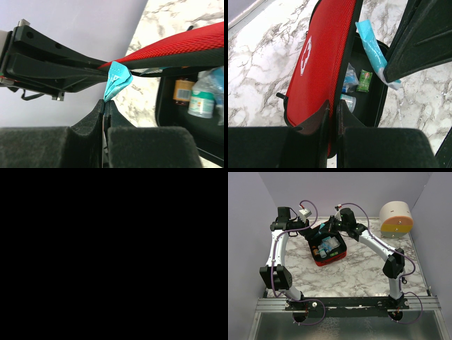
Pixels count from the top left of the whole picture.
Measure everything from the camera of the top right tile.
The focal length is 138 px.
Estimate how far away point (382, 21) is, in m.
0.474
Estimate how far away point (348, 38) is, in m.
0.130
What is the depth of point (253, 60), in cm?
39.9
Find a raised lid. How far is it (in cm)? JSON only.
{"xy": [323, 59], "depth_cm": 15.6}
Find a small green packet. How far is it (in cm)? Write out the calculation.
Location: (365, 80)
Edges: (362, 91), (367, 71)
Apparent size = √((367 − 362)² + (91 − 71)²) = 21 px
Real size ≈ 6.1 cm
Distance = focal length × real size / apparent size = 138 × 6.1 / 21 = 40.1 cm
